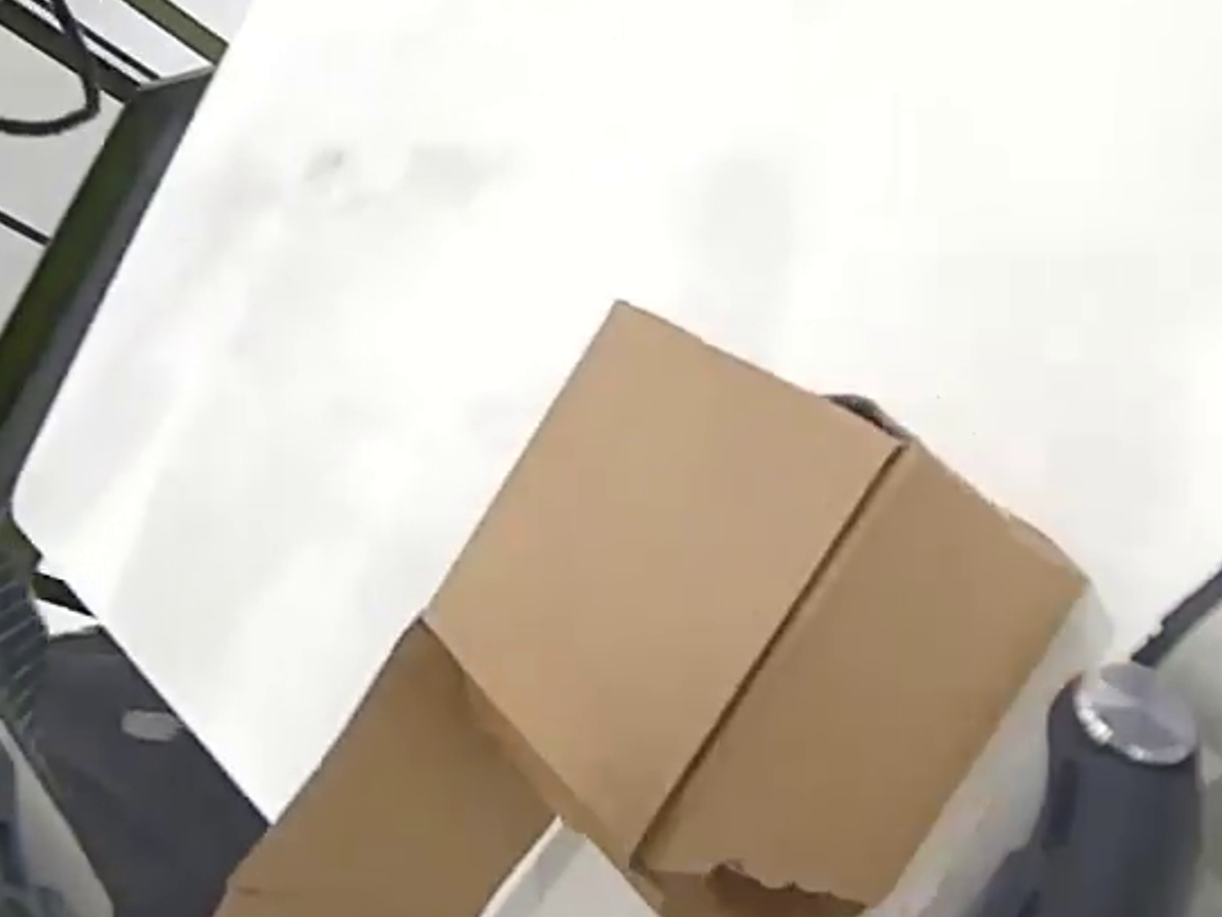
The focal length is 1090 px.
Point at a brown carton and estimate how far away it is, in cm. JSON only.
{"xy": [727, 630], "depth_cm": 18.3}
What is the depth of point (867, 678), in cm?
19.2
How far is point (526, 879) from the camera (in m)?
0.292
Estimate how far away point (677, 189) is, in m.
0.359
